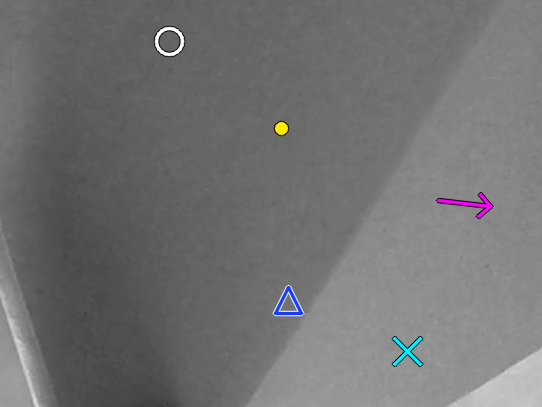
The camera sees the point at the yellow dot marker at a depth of 85 millimeters.
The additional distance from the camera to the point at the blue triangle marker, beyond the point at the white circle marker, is 26 millimeters.
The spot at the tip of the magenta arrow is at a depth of 118 millimeters.
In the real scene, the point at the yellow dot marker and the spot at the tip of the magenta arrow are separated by 48 millimeters, point to point.
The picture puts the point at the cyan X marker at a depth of 118 millimeters.
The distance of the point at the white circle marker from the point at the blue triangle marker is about 42 millimeters.
